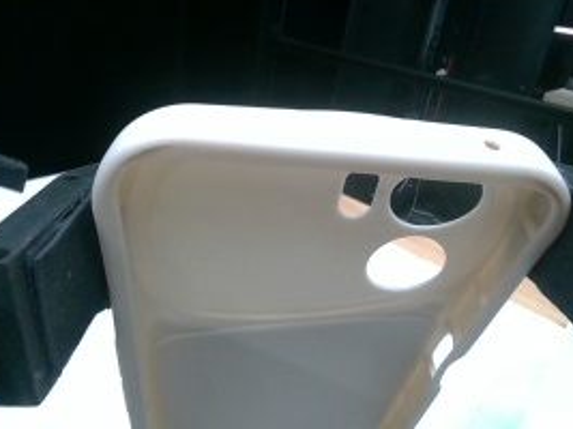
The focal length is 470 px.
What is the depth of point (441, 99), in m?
2.02
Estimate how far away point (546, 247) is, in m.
0.09
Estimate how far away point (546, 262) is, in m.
0.09
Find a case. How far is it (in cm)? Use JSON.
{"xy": [273, 339], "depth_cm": 9.7}
